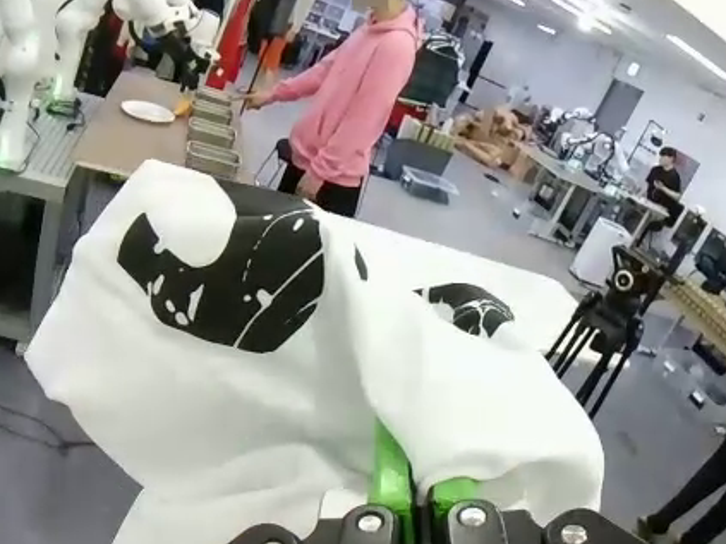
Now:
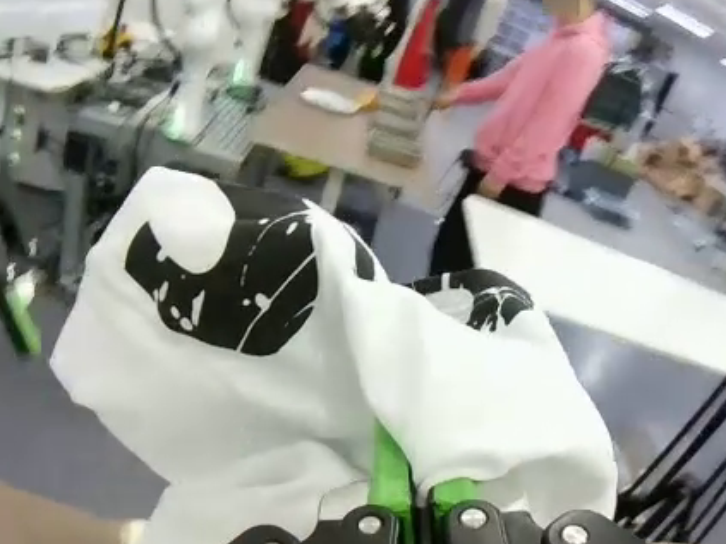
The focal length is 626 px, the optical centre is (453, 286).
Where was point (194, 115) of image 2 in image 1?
[19, 143]
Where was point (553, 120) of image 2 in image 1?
[367, 117]
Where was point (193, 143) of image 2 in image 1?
[19, 170]
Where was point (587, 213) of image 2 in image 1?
[406, 192]
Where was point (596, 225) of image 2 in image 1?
[414, 205]
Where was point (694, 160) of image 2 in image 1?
[509, 128]
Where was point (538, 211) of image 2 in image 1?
[355, 204]
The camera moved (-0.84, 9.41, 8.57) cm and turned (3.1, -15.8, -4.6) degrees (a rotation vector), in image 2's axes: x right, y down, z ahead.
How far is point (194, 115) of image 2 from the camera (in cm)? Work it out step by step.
Match in image 1: (19, 143)
Lens distortion: too large to triangulate
Estimated depth: about 180.0 cm
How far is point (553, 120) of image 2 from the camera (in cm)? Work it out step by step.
Match in image 1: (367, 117)
Lens distortion: small
With the camera's turn undone = (367, 117) rotated by (-3.1, 15.8, 4.6) degrees = (553, 153)
Parallax in y = 153 - 120 = 33 px
Pixels from centre = 153 - 286 = -133 px
Depth = (focal length * move down - pixels from centre * move ahead) / parallax = (626 * 9.41 - (-133) * 8.57) / 33 = (5890.66 - (-1139.81)) / 33 = 7030.47 / 33 = 213.0 cm
